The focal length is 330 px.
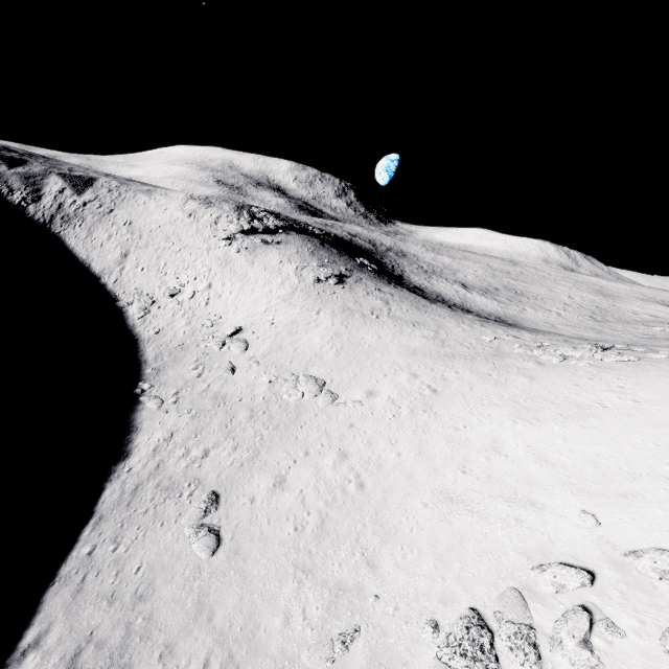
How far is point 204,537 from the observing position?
12867mm

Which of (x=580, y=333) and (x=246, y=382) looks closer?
(x=246, y=382)

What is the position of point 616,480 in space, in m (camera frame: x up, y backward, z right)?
(-4.86, -11.16, 9.40)

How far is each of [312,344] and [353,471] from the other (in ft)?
47.3

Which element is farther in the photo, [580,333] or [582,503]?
[580,333]

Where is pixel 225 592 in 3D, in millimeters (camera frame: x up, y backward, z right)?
(-8341, -10828, -3536)

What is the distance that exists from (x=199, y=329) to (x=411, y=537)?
25.5m

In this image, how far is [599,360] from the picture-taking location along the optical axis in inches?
782

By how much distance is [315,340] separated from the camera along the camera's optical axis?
2902cm

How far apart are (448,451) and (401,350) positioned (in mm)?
11763

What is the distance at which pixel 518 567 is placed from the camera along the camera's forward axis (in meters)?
9.59

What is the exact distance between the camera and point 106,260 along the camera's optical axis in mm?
35281

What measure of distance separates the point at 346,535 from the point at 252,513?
167 inches

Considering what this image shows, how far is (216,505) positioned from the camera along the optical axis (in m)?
14.5

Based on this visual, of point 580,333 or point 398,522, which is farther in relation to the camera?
point 580,333

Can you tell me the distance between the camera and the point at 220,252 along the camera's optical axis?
38.8 metres

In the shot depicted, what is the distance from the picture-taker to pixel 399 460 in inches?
611

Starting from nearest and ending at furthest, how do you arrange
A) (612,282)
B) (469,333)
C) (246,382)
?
(246,382) < (469,333) < (612,282)

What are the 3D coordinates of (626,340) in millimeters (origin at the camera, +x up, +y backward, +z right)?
(-573, -33312, 29096)

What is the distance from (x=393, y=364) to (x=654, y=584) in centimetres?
1711

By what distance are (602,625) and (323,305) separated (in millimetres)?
28863

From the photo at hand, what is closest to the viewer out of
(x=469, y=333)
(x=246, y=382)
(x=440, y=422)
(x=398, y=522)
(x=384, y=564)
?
(x=384, y=564)

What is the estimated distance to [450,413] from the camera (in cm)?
1772
